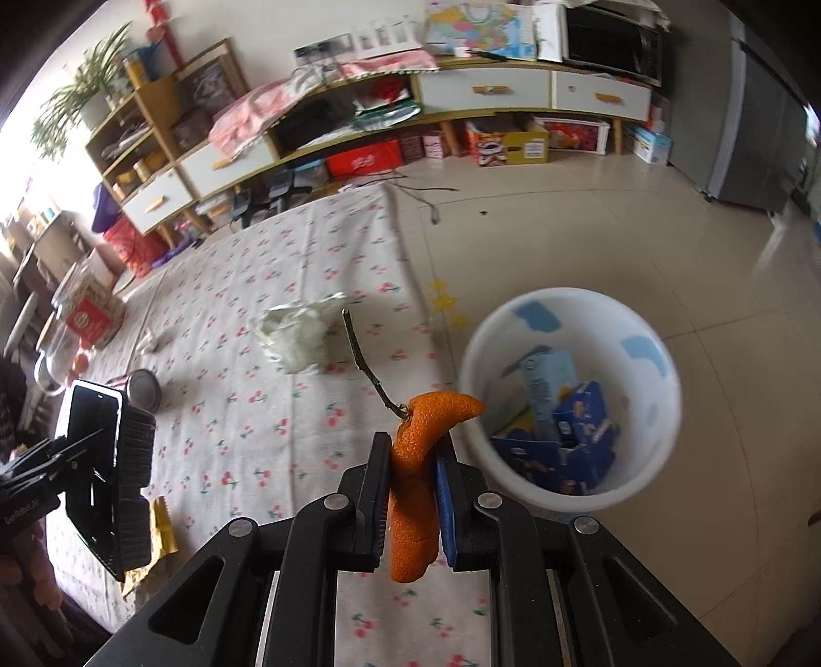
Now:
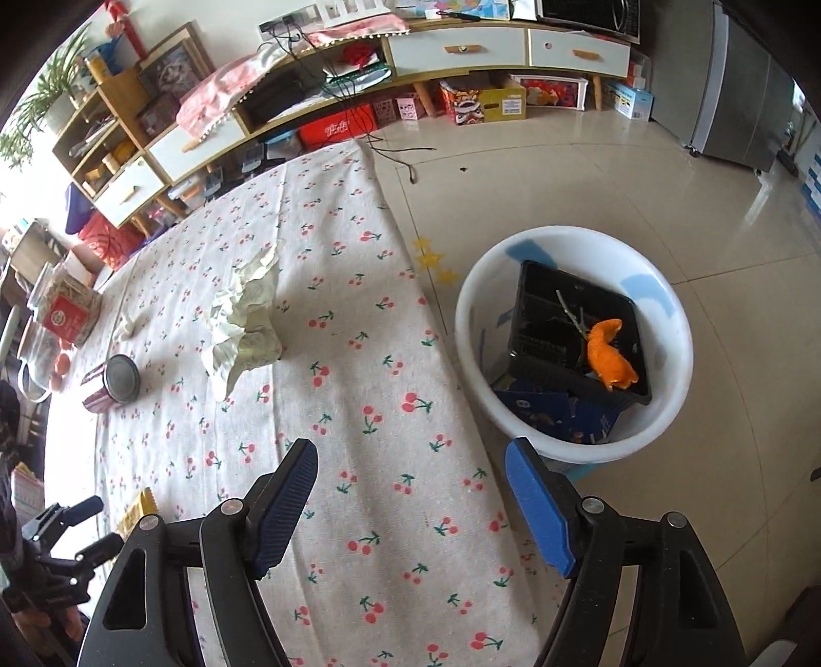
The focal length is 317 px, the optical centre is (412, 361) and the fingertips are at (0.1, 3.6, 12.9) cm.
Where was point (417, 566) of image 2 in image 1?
[406, 591]
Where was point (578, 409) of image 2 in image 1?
[568, 457]
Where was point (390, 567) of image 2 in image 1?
[383, 589]
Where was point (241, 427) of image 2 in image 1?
[259, 454]
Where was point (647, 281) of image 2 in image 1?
[644, 342]
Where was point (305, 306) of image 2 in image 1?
[324, 350]
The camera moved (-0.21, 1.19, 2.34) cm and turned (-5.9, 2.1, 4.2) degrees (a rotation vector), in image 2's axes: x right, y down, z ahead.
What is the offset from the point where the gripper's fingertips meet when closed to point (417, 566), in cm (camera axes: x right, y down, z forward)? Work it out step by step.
In image 1: (406, 591)
Lens distortion: too large to triangulate
Depth: about 14.8 cm
Right of the camera: about 0.3 cm
Down from the camera: about 11.3 cm
Offset = (right, down, depth) - fingertips = (0.3, 11.3, 14.8) - (0.1, 3.6, 12.9) = (0.2, 7.7, 1.9) cm
Would the fingertips close on that exact spot? no
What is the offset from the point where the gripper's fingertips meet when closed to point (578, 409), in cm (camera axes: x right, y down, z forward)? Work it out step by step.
In image 1: (568, 457)
Lens distortion: too large to triangulate
Depth: about 22.4 cm
Right of the camera: about 13.1 cm
Down from the camera: about 3.8 cm
Offset = (right, down, depth) - fingertips = (13.1, 3.8, 22.4) - (0.1, 3.6, 12.9) = (13.0, 0.2, 9.5) cm
Would the fingertips close on that exact spot? no
